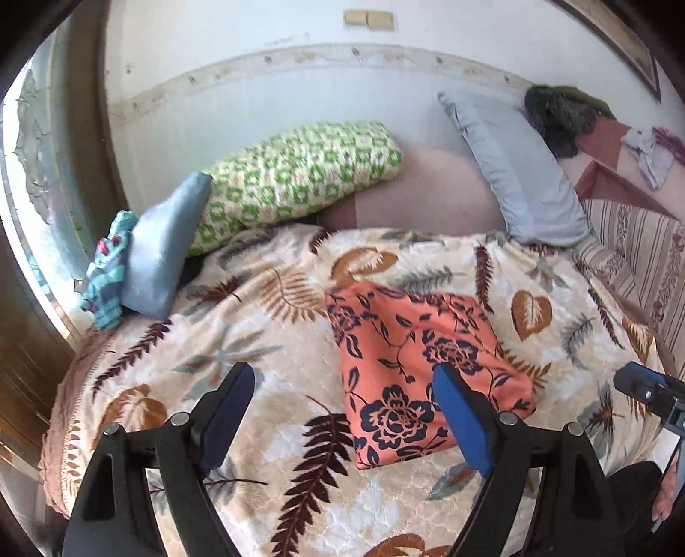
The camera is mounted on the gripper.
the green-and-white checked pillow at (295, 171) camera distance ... 547 millimeters
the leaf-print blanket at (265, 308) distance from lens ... 453 millimeters
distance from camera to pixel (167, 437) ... 60 millimeters
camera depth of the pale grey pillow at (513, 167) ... 541 millimeters
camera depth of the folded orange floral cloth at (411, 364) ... 306 millimeters
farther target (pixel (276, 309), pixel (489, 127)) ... pixel (489, 127)
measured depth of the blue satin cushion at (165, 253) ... 435 millimeters
